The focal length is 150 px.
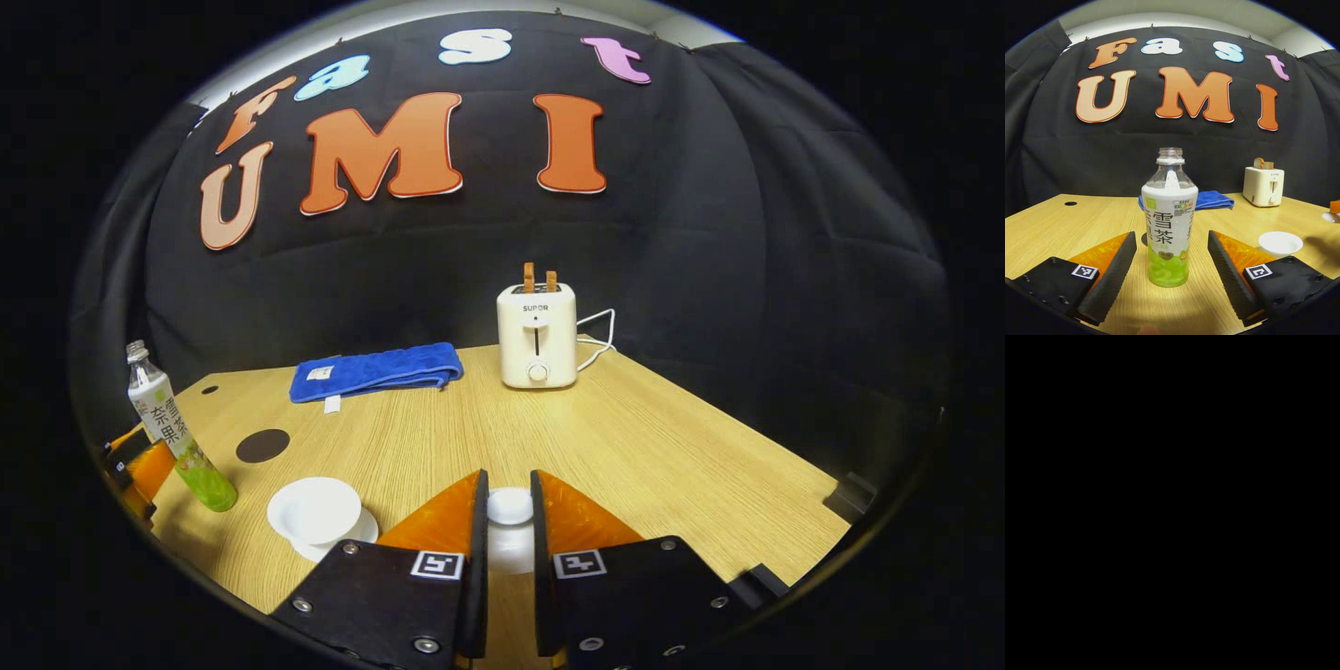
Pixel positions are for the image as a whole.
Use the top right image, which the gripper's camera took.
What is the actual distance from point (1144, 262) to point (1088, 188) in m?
0.604

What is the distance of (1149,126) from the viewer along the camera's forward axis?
66.6cm

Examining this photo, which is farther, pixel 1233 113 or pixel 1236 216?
pixel 1233 113

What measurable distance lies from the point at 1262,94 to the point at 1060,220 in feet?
3.890

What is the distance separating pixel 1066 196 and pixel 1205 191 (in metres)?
0.729

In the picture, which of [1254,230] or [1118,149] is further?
[1118,149]

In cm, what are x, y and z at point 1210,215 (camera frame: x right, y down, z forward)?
(13.5, 19.2, 49.2)

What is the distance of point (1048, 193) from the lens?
2.109 ft

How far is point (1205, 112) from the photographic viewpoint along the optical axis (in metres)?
0.671

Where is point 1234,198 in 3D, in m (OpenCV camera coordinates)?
(0.319, 0.176, 0.704)

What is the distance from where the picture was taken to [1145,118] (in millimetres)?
657

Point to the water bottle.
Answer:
(1169,223)

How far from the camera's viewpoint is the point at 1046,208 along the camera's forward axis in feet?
1.338

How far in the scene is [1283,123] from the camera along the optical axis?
0.722 metres

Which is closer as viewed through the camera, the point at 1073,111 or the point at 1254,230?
the point at 1254,230

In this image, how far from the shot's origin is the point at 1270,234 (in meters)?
0.210

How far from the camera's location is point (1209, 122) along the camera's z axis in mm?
691

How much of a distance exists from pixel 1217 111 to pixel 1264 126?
1.032 ft
